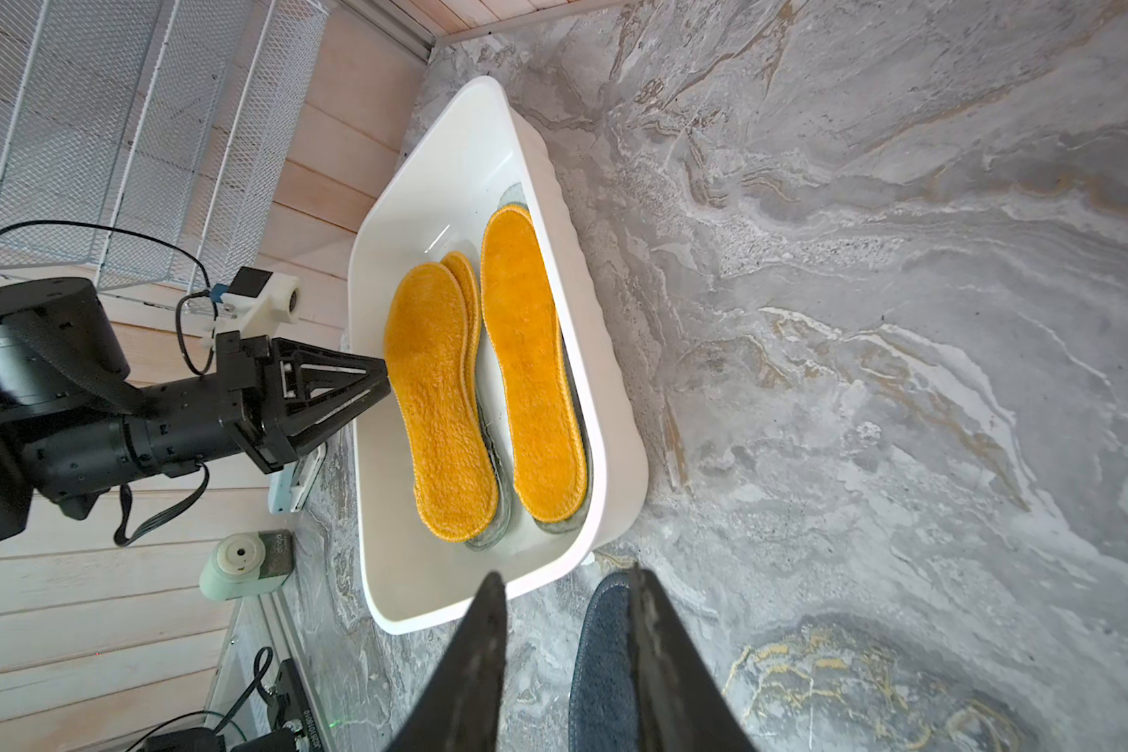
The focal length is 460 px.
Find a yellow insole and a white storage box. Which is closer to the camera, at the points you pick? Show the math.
Yellow insole: at (523, 327), depth ~ 33.9 cm
White storage box: at (478, 164), depth ~ 42.4 cm
Depths: 33.9 < 42.4
Closer: yellow insole
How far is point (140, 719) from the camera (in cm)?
66.6
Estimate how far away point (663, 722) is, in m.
0.063
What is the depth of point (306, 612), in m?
0.553
